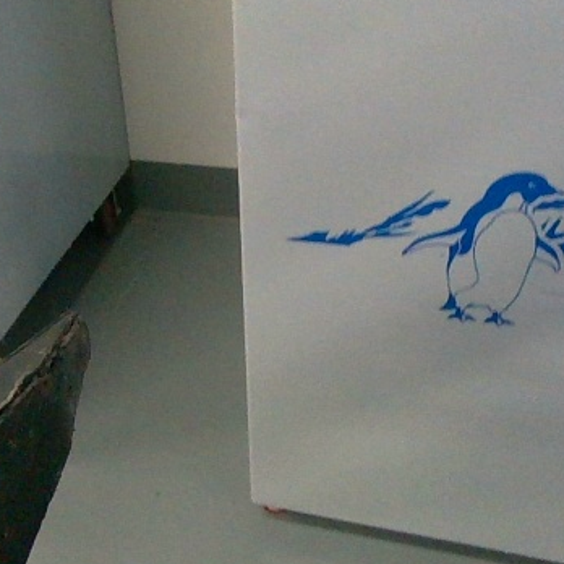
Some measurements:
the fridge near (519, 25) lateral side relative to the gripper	Right.
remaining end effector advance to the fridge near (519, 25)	10.6 in.
